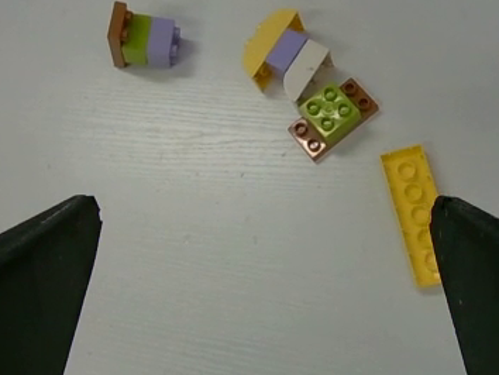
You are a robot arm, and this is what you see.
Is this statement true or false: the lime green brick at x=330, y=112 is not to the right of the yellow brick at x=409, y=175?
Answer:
True
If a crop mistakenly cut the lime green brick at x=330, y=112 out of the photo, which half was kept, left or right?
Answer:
Left
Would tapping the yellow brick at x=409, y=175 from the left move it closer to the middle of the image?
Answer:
No
